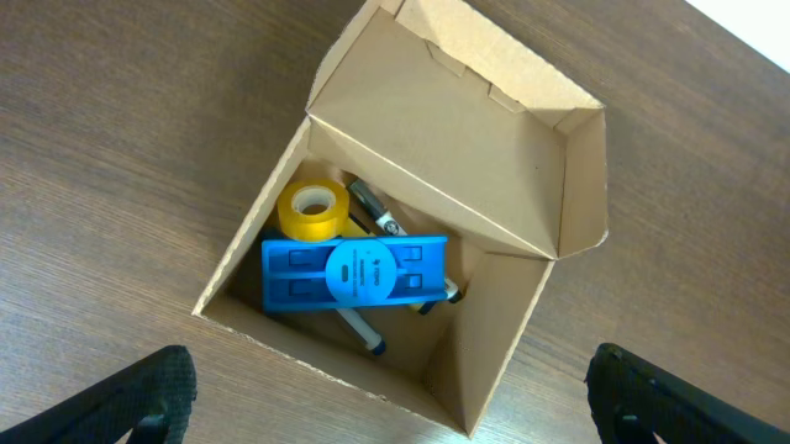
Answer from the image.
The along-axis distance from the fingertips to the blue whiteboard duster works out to 18.6 centimeters.
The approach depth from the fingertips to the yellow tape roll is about 18.9 centimeters.
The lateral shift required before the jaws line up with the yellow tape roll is 6.3 centimeters left.
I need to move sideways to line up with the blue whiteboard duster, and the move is 1.8 centimeters left.
